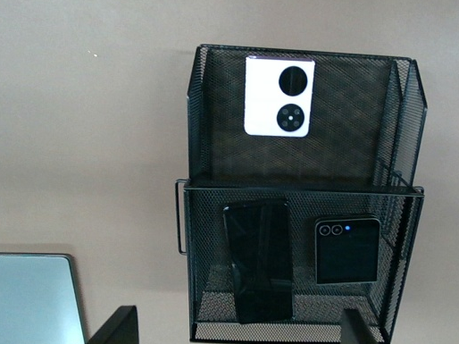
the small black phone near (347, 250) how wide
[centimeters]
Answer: Approx. 7.0cm
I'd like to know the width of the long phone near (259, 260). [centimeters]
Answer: Approx. 6.9cm
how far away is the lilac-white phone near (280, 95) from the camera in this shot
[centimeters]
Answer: Approx. 38.1cm
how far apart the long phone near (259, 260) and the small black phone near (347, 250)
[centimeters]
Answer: Approx. 9.9cm
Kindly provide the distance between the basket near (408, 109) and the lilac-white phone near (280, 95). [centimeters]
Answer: Approx. 14.9cm
